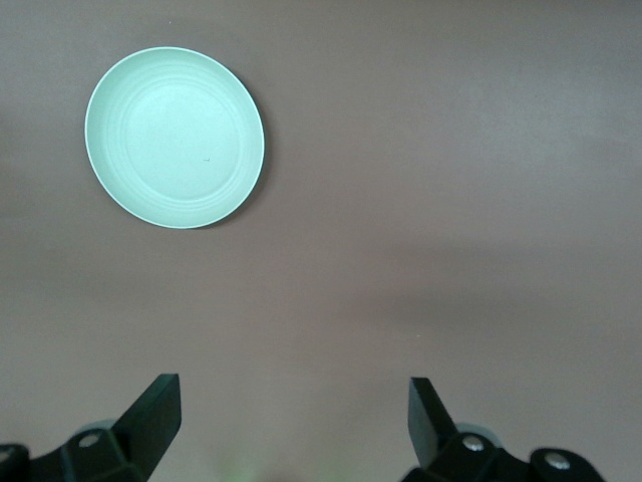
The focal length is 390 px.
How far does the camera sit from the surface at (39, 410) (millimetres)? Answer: 602 millimetres
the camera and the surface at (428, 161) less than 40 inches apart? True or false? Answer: True
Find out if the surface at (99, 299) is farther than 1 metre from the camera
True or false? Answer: False
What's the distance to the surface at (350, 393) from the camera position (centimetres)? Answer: 62.3 centimetres
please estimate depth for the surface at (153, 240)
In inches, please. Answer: 21.6 inches
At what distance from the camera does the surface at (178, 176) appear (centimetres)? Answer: 52.5 centimetres
